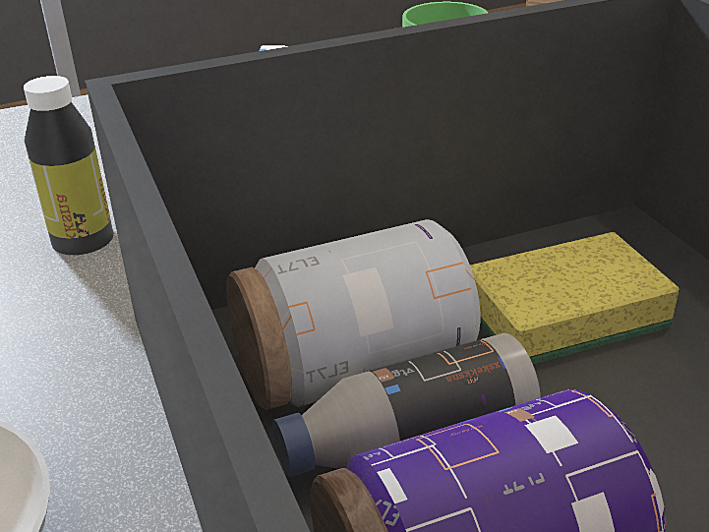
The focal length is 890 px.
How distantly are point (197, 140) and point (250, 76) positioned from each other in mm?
49

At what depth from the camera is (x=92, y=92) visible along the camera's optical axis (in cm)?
48.0

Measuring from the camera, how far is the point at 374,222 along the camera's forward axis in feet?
1.991

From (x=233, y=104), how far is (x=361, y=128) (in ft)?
0.284

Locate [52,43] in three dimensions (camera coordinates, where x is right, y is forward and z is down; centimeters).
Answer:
(-55.7, 163.2, -41.0)

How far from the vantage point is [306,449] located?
1.442 feet

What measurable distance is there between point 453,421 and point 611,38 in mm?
302

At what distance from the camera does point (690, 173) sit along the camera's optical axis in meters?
0.624

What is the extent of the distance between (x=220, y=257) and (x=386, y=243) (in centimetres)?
13.2

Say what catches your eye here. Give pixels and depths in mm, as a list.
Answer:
- bottle (406, 402): 446 mm
- jar (349, 310): 469 mm
- sponge (573, 296): 543 mm

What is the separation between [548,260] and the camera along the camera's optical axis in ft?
1.891

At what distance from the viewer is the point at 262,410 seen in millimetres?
512

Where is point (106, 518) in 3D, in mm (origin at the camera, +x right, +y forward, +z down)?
(-127, 452, 130)

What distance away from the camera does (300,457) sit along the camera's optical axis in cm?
43.9

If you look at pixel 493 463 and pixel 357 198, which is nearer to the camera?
pixel 493 463

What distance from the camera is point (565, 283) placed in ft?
1.818

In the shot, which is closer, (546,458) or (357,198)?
(546,458)

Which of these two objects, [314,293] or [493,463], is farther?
[314,293]
